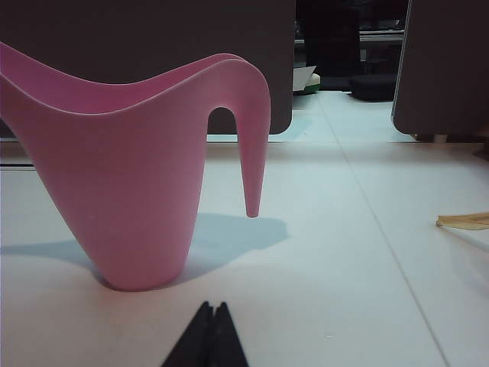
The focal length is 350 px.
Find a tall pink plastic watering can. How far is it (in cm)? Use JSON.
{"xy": [131, 175], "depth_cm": 26.7}
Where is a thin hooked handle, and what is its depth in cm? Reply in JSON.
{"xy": [253, 145], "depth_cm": 32.4}
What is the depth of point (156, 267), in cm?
33.0
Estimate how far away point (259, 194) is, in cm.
35.6
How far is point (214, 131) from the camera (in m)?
0.72
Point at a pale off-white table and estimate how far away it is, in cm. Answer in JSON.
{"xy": [343, 291], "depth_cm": 33.8}
